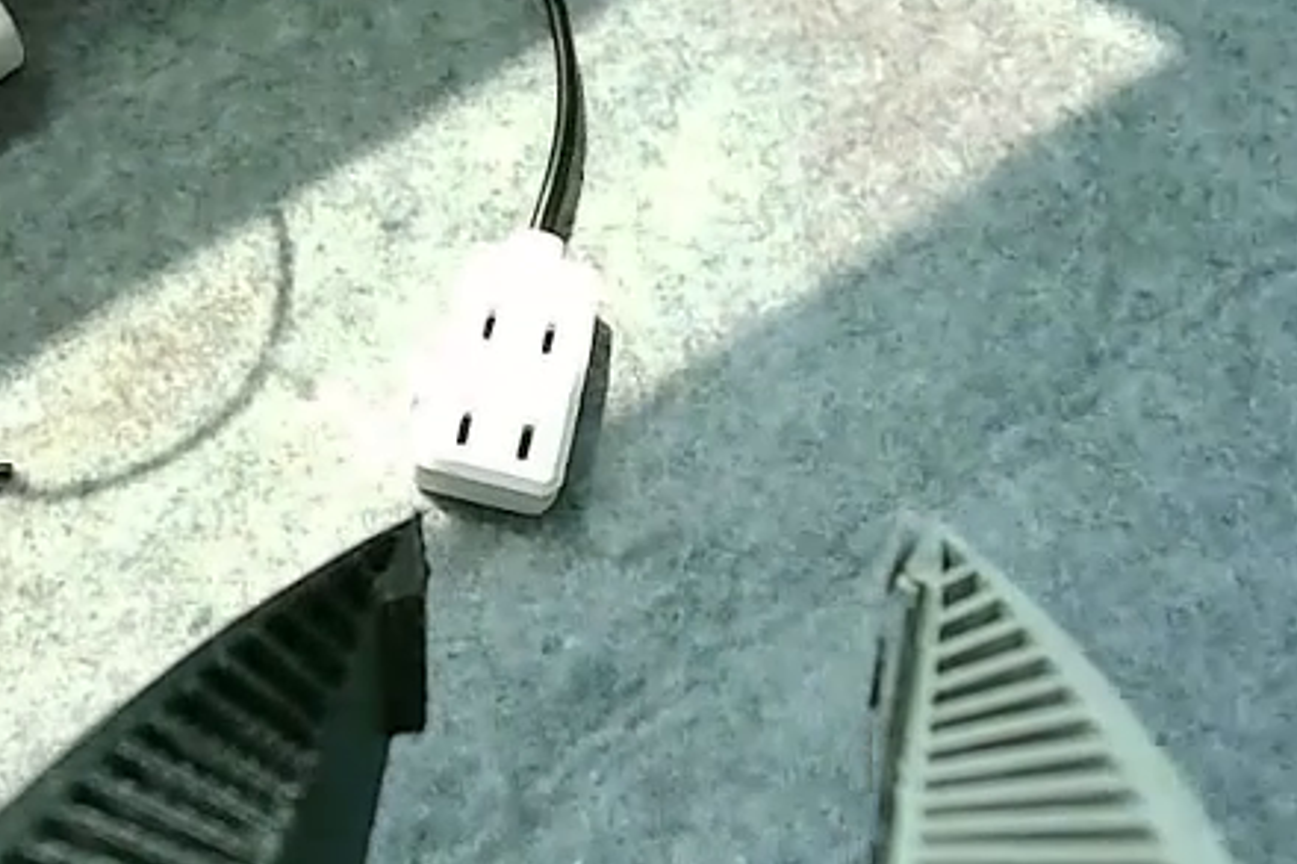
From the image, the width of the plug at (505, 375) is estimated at 3 centimetres.
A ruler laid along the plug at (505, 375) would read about 6 centimetres.
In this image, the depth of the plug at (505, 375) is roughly 26 centimetres.
